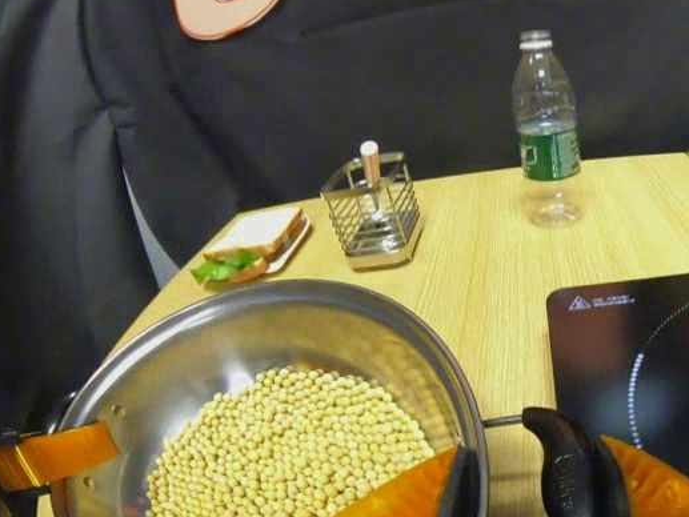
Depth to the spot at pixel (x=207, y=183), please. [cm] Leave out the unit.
95.9

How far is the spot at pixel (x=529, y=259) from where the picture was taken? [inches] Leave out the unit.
15.2

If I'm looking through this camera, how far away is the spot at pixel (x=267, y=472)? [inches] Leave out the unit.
8.7

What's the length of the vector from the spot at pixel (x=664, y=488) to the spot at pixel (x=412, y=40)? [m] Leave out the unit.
0.708

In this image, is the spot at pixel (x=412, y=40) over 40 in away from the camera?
No.

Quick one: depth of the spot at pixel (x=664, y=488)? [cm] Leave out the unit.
7.2

